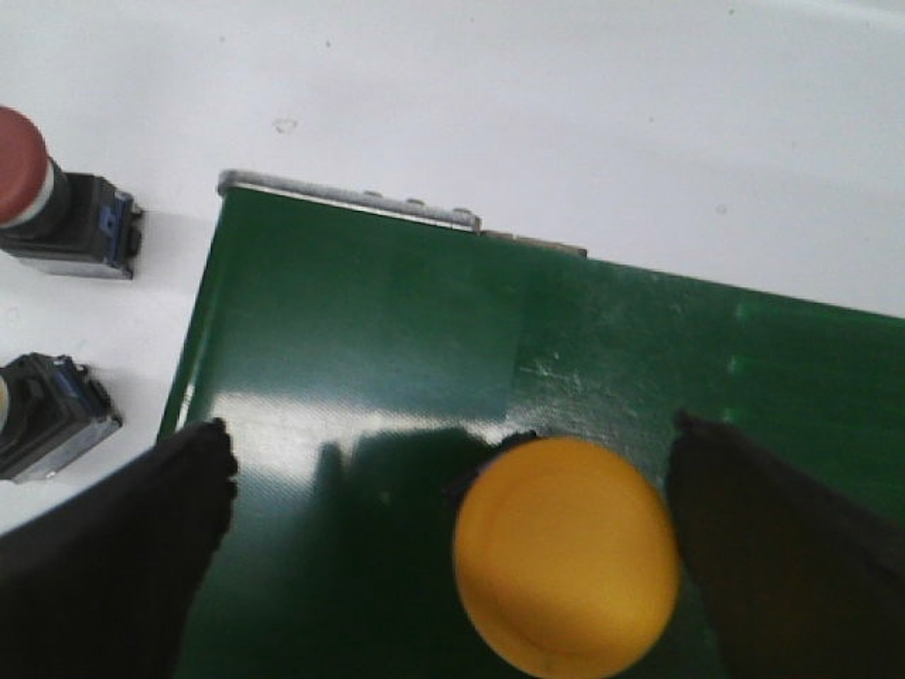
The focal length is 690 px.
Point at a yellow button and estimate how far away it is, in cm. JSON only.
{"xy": [567, 555], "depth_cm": 11.1}
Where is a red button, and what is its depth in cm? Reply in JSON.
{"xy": [23, 152], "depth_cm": 20.1}
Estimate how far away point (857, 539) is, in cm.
7.3
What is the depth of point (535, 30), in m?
0.299
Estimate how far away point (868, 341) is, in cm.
20.3
